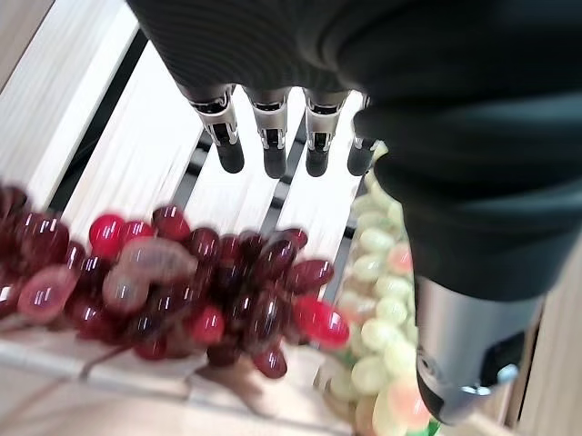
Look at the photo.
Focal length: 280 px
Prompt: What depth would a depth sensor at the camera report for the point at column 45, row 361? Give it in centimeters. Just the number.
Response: 12.5

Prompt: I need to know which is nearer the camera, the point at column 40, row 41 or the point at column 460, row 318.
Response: point at column 460, row 318

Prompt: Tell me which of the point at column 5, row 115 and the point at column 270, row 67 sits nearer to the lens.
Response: point at column 270, row 67

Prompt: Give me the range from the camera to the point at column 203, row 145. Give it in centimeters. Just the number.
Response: 23.4

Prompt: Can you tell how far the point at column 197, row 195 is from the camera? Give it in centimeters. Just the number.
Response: 23.3

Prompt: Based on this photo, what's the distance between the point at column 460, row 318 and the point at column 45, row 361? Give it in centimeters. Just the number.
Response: 16.5

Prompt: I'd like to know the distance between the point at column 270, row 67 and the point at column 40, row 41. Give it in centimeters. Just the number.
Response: 24.1

